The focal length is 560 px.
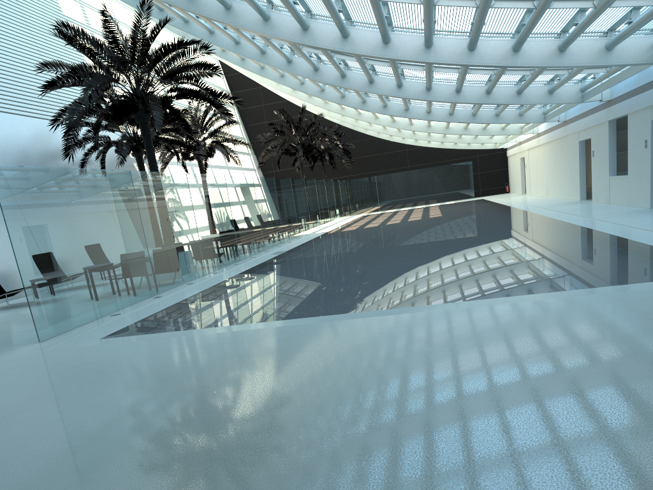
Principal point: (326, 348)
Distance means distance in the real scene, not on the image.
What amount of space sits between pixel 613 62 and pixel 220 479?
13031mm

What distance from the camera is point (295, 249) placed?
19.8m

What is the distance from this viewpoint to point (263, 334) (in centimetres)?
688

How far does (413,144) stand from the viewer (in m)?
41.5

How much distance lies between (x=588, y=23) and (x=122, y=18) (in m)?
26.6

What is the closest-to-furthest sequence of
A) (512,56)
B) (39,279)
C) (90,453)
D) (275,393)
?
1. (90,453)
2. (275,393)
3. (39,279)
4. (512,56)

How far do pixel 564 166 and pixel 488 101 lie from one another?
8228mm

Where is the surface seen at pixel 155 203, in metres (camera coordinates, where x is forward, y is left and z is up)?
(12.57, 3.86, 3.27)

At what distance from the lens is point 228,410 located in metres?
4.41

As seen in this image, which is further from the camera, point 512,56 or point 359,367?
point 512,56

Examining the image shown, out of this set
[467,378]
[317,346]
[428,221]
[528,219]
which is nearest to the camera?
[467,378]

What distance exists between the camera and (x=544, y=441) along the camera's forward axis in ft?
10.4

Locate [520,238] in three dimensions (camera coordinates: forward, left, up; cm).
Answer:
(1307, -456, 257)

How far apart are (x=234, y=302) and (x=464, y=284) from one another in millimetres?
4082

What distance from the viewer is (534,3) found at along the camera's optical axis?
944cm

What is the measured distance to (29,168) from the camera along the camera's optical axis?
8686 millimetres

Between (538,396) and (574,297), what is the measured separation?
3122mm

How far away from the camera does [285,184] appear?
2401cm

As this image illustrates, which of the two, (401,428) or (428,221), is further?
(428,221)

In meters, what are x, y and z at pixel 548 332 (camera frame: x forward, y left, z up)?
(5.24, -2.09, 0.15)

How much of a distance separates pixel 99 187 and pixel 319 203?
2135 cm

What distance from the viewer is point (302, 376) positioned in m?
5.01

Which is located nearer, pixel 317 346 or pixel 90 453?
pixel 90 453
